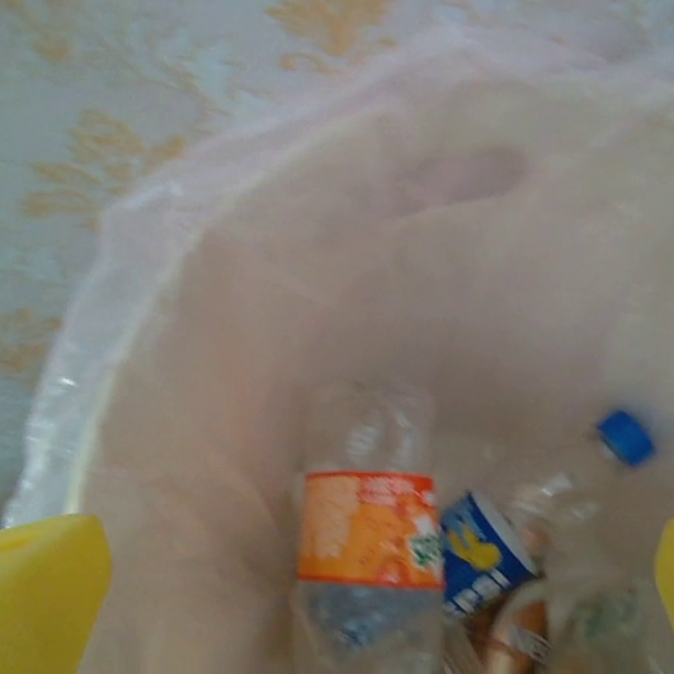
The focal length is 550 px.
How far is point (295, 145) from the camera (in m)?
0.16
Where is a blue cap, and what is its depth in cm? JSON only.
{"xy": [621, 431], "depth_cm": 30.1}
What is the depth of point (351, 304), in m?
0.23
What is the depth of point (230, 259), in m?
0.15
